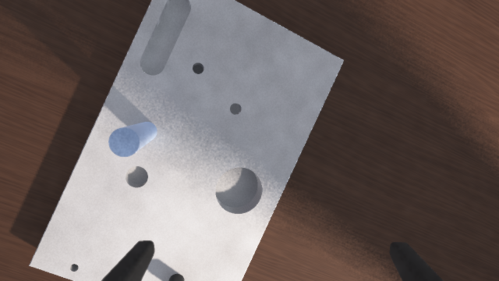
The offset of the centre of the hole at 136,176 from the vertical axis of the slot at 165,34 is 81 mm.
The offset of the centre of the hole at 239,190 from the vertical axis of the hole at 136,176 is 59 mm.
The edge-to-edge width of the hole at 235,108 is 7 mm.
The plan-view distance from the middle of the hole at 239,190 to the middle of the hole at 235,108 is 49 mm.
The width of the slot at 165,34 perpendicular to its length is 14 mm.
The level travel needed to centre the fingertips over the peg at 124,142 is 61 mm.
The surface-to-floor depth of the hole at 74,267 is 6 mm.
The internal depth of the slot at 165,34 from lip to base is 6 mm.
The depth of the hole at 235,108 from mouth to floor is 5 mm.
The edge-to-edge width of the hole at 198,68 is 6 mm.
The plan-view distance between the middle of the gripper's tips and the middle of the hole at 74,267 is 100 mm.
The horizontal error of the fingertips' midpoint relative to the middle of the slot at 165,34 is 97 mm.
